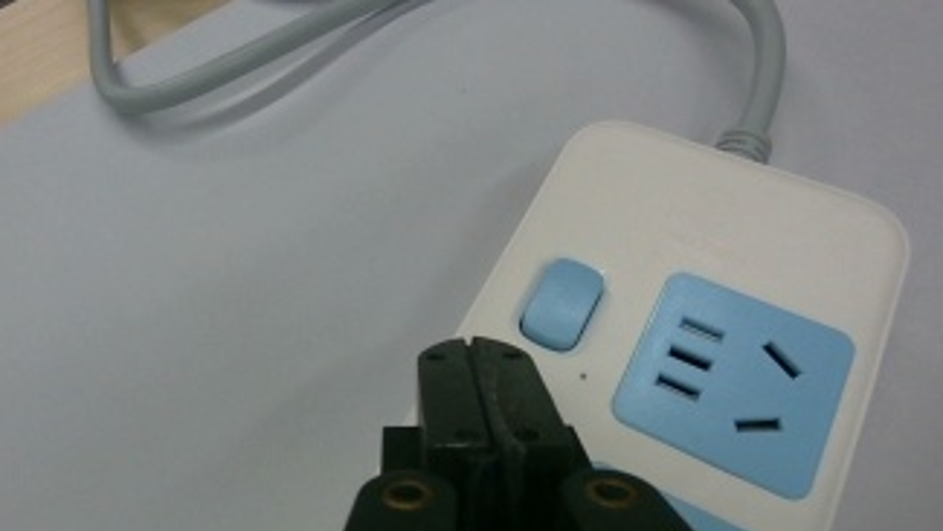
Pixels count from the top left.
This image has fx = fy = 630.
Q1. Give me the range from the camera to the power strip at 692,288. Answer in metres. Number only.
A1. 0.122

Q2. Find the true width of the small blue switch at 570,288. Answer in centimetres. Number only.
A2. 1.2

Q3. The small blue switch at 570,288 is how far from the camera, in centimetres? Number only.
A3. 12.3

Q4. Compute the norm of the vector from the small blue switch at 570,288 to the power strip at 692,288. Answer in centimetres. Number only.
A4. 2.3

